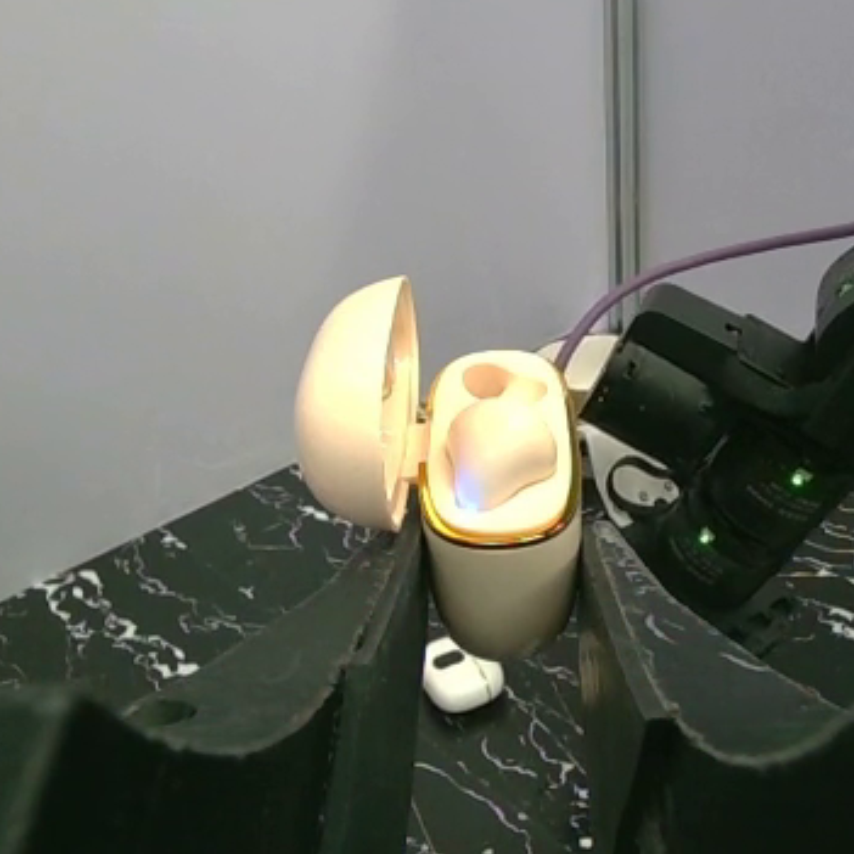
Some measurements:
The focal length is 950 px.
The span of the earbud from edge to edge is 1.4 centimetres.
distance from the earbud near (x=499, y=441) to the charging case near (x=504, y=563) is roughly 1.7 centimetres
